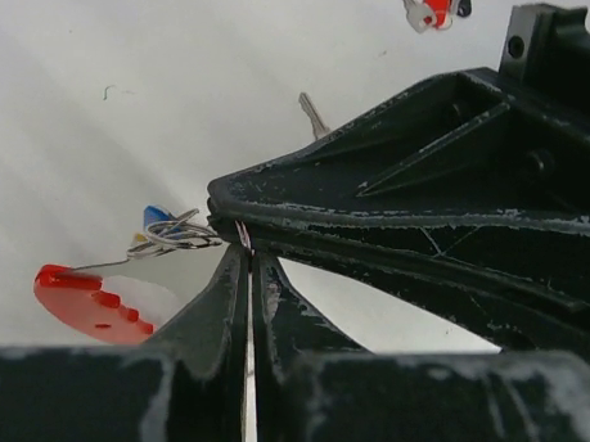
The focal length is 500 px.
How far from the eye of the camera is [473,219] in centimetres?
10.5

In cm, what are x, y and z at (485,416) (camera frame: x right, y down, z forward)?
(1.2, 1.2, 3.2)

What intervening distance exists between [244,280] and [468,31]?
0.39m

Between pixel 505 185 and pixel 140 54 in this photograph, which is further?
pixel 140 54

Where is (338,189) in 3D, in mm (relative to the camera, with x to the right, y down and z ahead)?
(11, -8, 126)

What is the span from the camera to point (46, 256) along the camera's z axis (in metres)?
0.24

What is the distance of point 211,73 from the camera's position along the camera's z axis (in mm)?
307

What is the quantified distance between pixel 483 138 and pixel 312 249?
0.05m

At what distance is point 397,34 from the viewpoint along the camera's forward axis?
0.39 metres

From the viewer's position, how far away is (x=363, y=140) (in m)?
0.14

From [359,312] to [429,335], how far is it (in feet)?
0.19

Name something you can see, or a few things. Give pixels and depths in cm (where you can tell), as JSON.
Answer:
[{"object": "red-headed key", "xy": [436, 1], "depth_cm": 41.2}, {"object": "keyring", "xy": [170, 237]}]

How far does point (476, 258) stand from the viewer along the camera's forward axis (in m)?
0.11

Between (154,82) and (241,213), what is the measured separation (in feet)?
0.64

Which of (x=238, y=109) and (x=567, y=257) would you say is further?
(x=238, y=109)

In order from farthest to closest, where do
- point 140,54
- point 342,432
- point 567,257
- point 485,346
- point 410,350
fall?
point 485,346 > point 410,350 > point 140,54 > point 567,257 > point 342,432

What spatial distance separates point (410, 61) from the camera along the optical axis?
38.8 cm

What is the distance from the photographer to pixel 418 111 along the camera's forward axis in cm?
14.4
